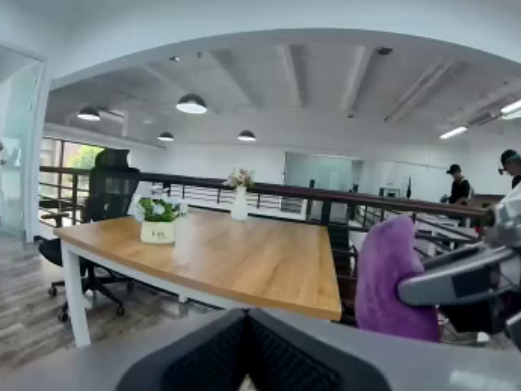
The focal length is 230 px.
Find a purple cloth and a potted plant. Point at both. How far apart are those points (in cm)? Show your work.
Purple cloth: at (388, 260), depth: about 17.7 cm
Potted plant: at (157, 210), depth: about 72.2 cm
Offset in the image plane: about 39.8 cm
Depth offset = 72.2 - 17.7 = 54.5 cm
Distance = sqrt(offset in the image plane^2 + depth offset^2) = sqrt(39.8^2 + 54.5^2) = 67.5 cm
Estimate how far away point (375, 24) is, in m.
1.23
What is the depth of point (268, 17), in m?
1.49
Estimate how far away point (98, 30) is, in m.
2.14
